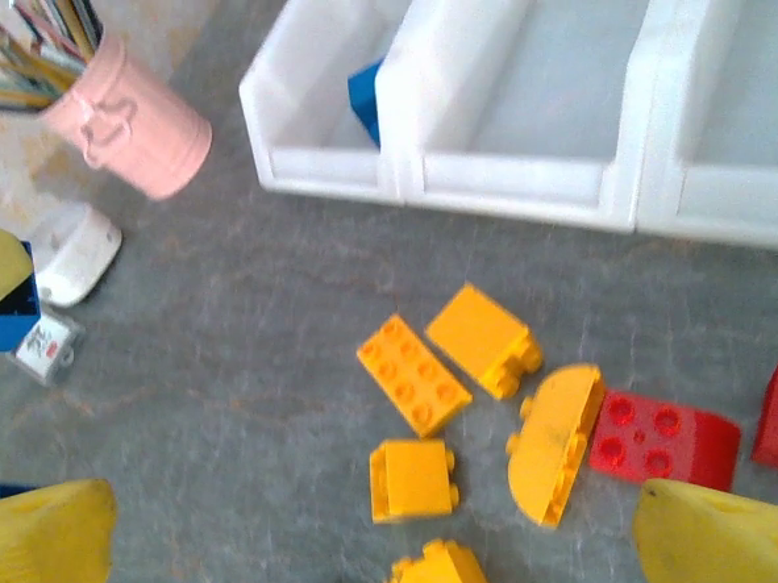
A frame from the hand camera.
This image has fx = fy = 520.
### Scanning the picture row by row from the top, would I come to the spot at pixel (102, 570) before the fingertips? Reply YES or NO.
NO.

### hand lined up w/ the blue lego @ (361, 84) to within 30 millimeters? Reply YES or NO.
NO

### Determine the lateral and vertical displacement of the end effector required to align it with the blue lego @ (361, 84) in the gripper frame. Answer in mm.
Move the gripper 9 millimeters left and 59 millimeters up.

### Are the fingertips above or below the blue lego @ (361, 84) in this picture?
The fingertips appear below the blue lego @ (361, 84) in the picture.

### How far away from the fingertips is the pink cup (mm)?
That's about 412 millimeters.

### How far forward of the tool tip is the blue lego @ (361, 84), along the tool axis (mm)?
Still 302 millimeters.

